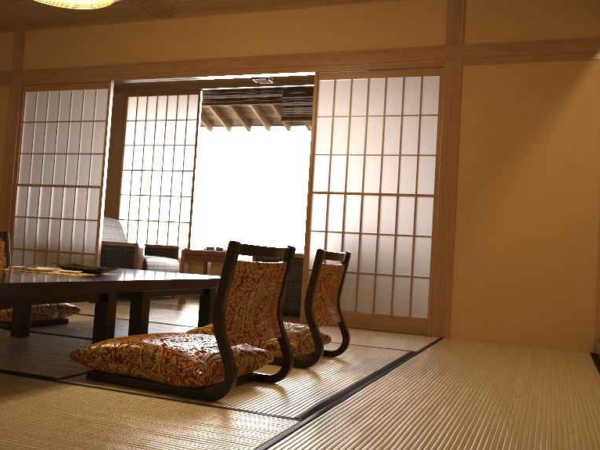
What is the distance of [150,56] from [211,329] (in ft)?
11.0

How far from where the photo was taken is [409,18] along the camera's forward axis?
5.16 metres

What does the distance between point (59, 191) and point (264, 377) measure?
781 cm

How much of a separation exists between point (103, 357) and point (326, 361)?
4.14 feet

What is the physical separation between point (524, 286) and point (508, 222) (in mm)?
441

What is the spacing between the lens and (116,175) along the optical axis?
793 cm

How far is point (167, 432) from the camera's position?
190 cm

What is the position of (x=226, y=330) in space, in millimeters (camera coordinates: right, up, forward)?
(-252, -361, 2365)

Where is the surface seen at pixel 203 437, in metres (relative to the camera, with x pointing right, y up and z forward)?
(-0.26, -0.58, 1.88)

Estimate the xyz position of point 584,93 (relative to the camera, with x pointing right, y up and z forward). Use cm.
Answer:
(190, 88, 474)

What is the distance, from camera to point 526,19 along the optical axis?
489 centimetres

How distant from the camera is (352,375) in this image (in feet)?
10.1

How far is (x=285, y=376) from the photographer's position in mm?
2721

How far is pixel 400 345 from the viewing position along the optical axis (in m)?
4.29

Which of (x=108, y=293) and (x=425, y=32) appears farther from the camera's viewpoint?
(x=425, y=32)

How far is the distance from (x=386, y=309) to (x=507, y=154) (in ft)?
11.7

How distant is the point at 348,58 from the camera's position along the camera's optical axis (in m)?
5.29

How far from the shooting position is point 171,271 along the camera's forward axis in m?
6.75

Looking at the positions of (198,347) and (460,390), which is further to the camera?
(460,390)

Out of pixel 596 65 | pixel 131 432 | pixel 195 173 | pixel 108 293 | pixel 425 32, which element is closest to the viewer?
pixel 131 432

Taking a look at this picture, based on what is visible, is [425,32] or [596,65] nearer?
[596,65]

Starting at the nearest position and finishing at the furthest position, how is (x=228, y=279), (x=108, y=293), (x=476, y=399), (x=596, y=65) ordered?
(x=228, y=279), (x=476, y=399), (x=108, y=293), (x=596, y=65)

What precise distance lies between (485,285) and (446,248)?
0.36m
